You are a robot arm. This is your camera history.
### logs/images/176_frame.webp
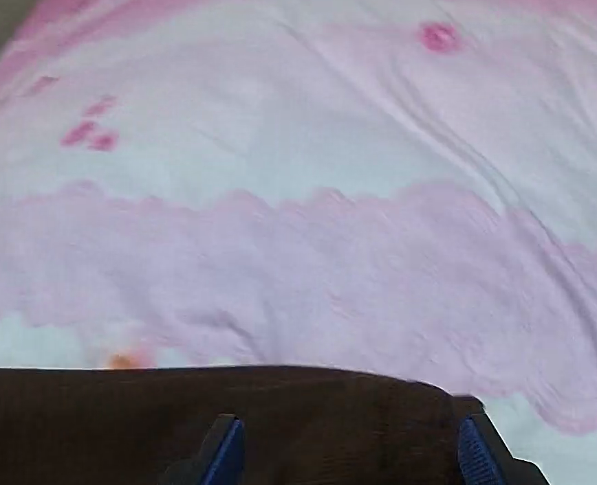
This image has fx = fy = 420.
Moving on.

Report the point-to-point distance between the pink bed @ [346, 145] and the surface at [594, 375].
~8.8 in
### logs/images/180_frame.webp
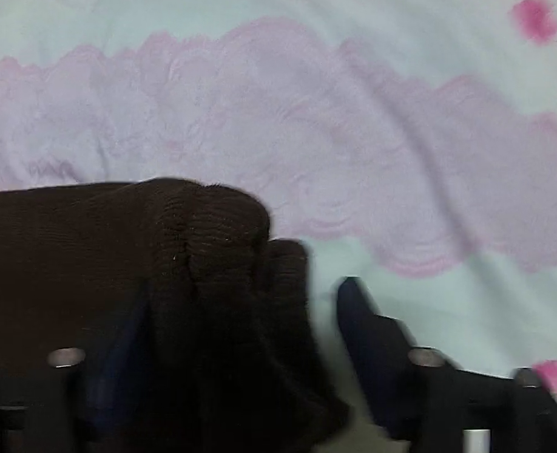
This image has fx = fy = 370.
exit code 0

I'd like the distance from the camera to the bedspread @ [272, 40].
8.0 in from the camera.
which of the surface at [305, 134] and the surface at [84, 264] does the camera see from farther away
The surface at [305, 134] lies farther out.
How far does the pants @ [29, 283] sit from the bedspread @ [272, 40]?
~7.3 in
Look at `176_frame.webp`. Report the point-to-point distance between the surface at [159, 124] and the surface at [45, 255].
approx 6.2 in
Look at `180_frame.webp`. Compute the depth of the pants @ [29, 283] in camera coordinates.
Roughly 5.4 in from the viewpoint.
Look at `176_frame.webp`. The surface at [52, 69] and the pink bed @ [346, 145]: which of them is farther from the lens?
the surface at [52, 69]
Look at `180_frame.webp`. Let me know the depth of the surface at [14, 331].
Estimated at 5.3 in.
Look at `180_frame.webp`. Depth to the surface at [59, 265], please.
5.4 in, roughly.
